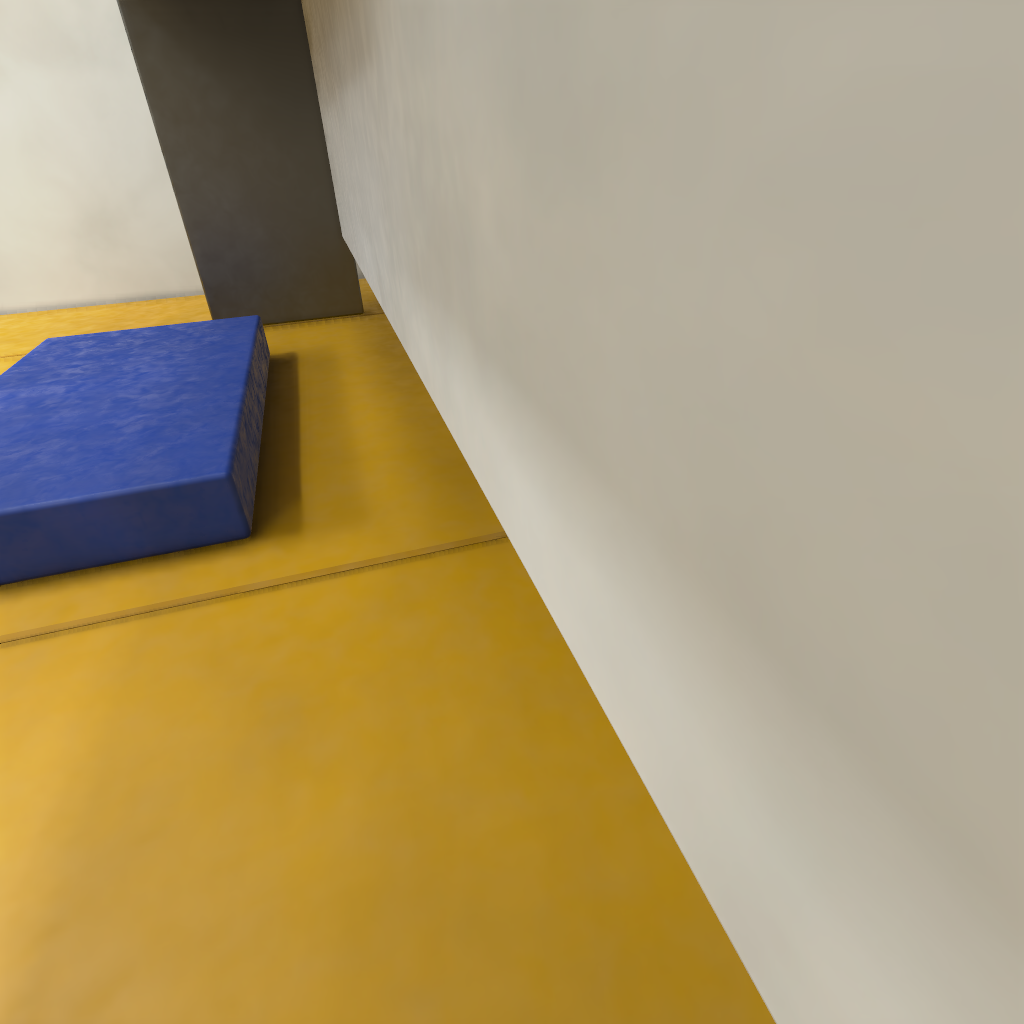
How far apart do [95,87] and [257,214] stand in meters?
0.918

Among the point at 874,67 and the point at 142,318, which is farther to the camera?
the point at 142,318

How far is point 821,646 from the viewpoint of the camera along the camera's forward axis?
15.0cm

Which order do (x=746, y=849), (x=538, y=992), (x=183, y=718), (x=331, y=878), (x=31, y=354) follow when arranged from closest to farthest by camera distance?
1. (x=746, y=849)
2. (x=538, y=992)
3. (x=331, y=878)
4. (x=183, y=718)
5. (x=31, y=354)

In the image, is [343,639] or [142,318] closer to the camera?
[343,639]

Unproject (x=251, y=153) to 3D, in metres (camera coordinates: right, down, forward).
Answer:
(-0.789, -1.085, 1.828)

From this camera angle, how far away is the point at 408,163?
0.571m

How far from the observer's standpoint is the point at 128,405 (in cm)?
113.9

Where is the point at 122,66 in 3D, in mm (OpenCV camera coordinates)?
(-1383, -1581, 2144)

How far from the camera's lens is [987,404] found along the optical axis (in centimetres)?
10.0

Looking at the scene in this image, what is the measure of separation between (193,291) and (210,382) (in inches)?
64.97

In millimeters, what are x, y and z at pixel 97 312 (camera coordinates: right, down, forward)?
(-1622, -781, 2364)

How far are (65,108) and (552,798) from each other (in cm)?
284.7

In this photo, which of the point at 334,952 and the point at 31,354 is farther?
the point at 31,354

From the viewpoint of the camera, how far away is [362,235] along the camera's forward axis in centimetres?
123.2

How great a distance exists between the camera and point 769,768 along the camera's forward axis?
0.599ft

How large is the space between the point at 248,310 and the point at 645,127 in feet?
7.062

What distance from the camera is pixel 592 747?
1.983 feet

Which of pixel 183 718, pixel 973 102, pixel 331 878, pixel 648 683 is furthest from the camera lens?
pixel 183 718

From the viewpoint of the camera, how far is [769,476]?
157mm

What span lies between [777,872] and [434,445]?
1.080 meters

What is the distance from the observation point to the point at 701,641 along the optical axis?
0.208 m

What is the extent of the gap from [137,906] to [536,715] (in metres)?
0.379
